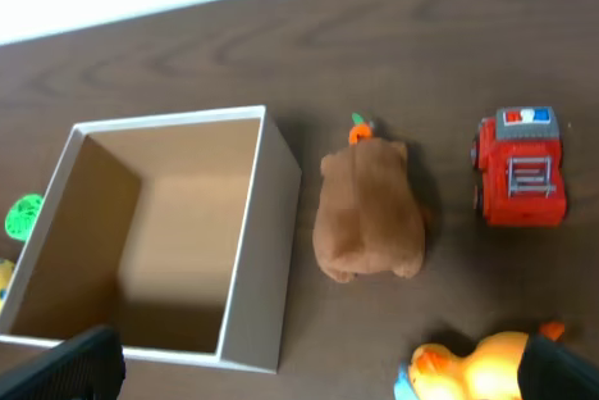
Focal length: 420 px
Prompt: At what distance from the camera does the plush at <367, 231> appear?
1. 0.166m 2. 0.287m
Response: 2. 0.287m

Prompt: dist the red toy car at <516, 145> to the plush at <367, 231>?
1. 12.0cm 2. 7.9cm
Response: 1. 12.0cm

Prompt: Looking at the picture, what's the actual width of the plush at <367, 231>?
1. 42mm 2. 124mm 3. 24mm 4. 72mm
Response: 4. 72mm

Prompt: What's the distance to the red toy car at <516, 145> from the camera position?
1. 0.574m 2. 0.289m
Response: 2. 0.289m

